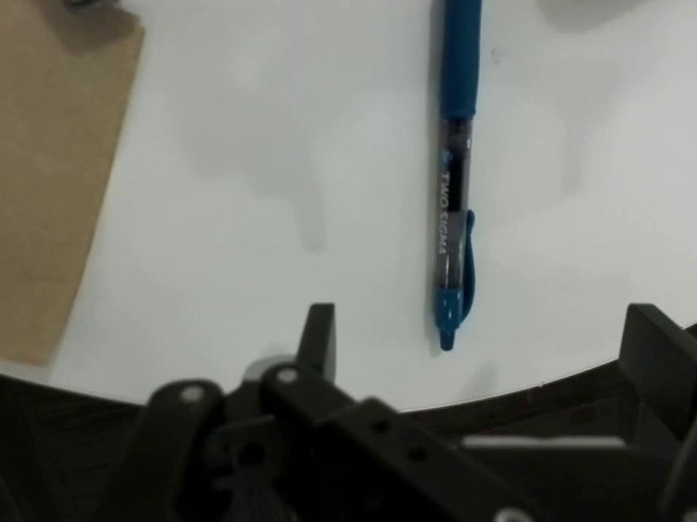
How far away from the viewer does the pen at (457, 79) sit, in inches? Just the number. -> 6.7
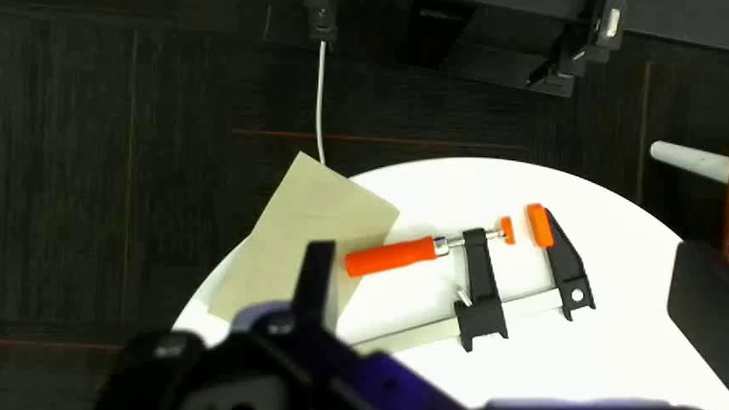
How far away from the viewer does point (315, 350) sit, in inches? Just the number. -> 4.3
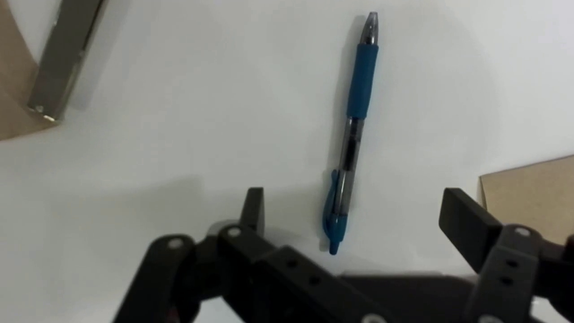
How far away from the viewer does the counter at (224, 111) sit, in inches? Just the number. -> 7.4
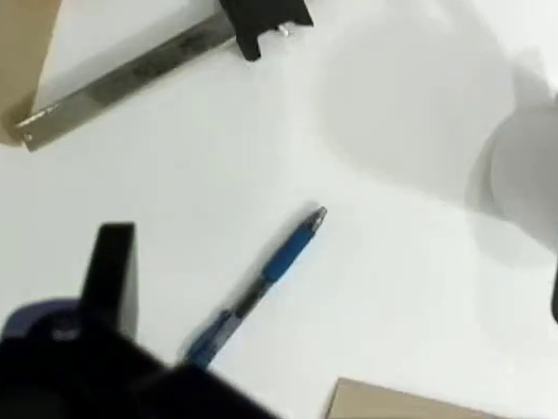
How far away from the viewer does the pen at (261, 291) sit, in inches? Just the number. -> 18.9
